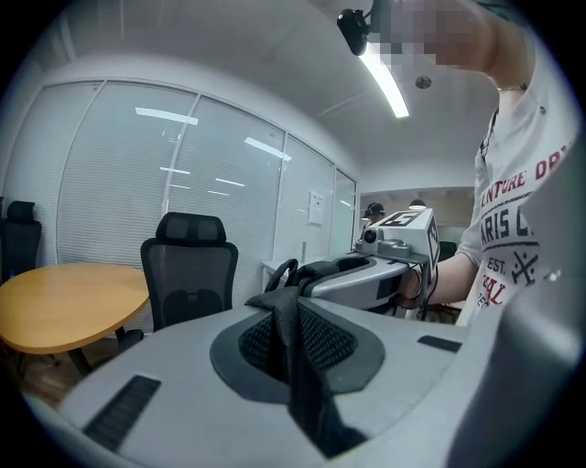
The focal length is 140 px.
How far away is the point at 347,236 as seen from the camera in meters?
2.659

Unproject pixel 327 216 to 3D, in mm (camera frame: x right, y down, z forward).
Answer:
(540, -259, 2147)

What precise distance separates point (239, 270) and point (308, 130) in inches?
82.09

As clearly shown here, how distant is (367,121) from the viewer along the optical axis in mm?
2078

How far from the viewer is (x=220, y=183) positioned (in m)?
1.124

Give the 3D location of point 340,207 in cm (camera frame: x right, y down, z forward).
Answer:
(85.3, -46.5, 242.1)

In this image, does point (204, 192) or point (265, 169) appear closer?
point (204, 192)

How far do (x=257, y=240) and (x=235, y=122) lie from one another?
126.0cm

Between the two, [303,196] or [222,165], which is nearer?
[222,165]

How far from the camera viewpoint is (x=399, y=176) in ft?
7.624

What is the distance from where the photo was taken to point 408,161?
7.143ft

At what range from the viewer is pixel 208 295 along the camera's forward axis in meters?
0.649

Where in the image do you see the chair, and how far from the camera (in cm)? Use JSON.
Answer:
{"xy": [188, 270], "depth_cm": 62.5}

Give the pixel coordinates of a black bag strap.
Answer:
[296,340]

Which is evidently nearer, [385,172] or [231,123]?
[231,123]

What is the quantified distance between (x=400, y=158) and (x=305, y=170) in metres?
2.284

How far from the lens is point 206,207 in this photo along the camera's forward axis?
1066 millimetres

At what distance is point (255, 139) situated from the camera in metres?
1.290

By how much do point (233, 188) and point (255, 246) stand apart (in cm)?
61.1
